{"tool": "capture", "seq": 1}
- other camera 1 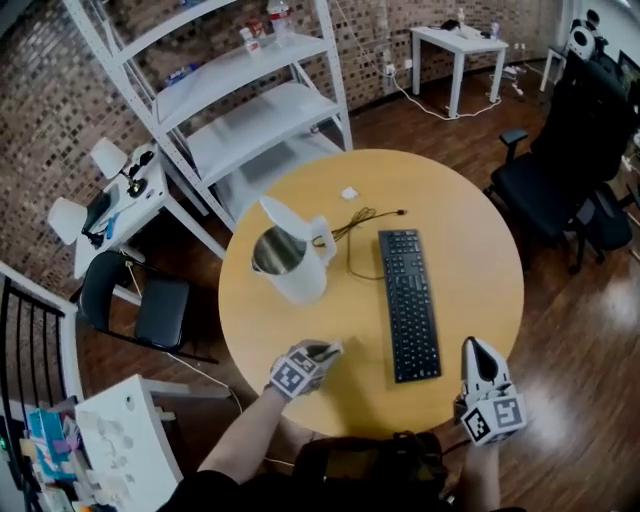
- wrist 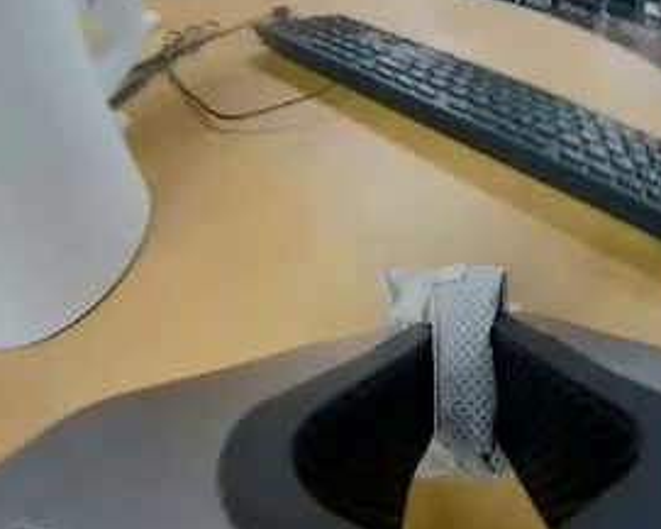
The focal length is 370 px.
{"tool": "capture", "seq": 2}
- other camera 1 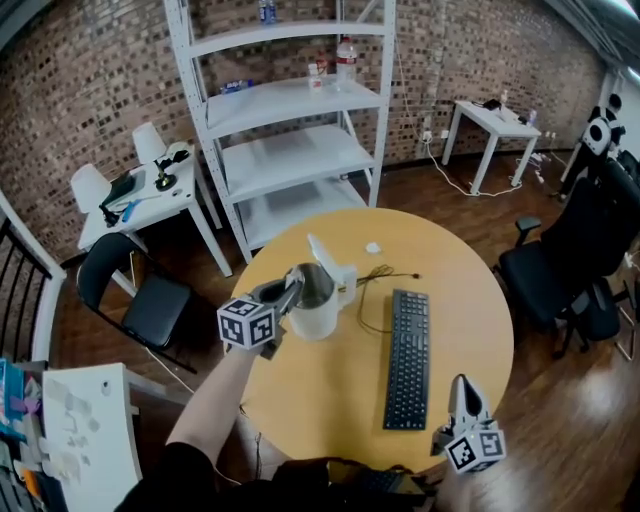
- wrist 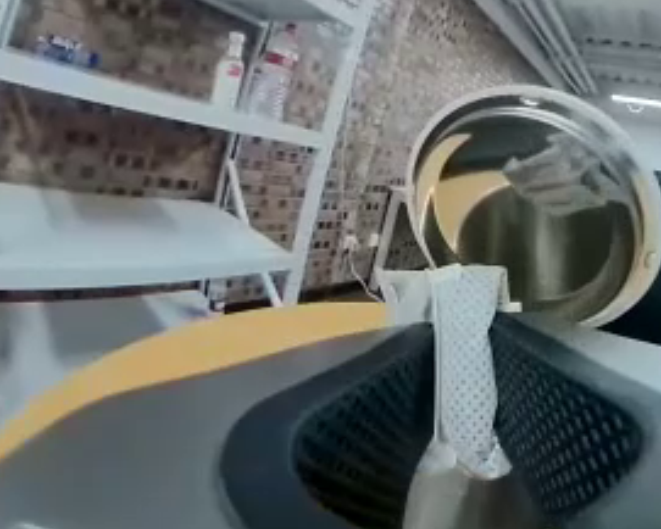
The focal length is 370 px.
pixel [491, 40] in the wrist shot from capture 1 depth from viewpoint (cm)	37.5
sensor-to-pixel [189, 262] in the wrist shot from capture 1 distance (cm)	19.7
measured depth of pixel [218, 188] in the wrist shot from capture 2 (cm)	160.4
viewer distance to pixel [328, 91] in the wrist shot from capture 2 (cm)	175.7
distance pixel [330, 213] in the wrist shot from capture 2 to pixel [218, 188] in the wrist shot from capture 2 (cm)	70.5
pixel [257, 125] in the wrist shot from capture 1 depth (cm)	26.6
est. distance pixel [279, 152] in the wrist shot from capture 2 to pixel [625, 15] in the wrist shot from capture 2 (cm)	345.8
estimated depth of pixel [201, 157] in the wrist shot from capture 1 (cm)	24.8
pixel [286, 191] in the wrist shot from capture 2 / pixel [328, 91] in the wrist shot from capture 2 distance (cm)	54.5
